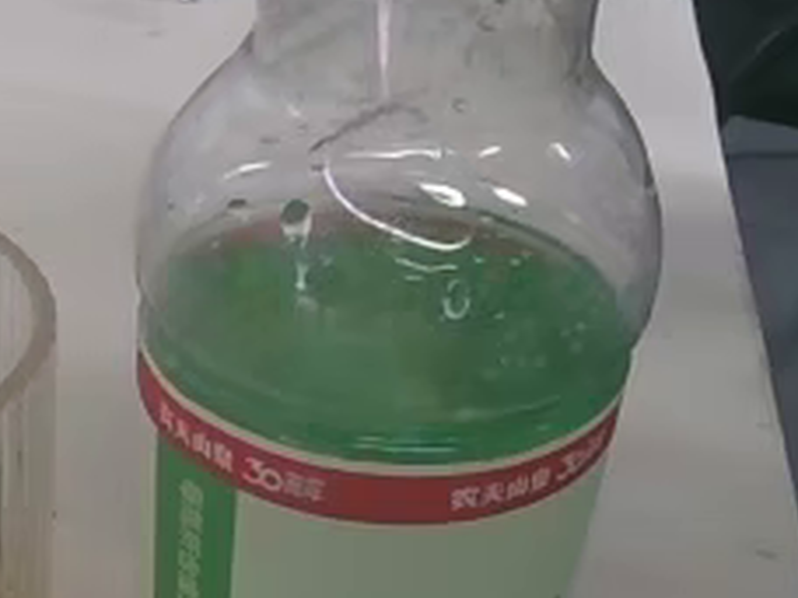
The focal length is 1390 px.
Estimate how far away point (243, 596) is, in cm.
16.6
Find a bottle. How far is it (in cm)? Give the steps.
Pixel: (400, 215)
Endpoints: (142, 269), (649, 305)
Span in pixels = sqrt((649 - 142)^2 + (305 - 269)^2) = 508 px
Actual span ≈ 5.8 cm
Depth = focal length * actual span / span in pixels = 1390 * 5.8 / 508 = 15.9 cm
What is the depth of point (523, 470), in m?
0.16
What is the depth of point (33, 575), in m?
0.20
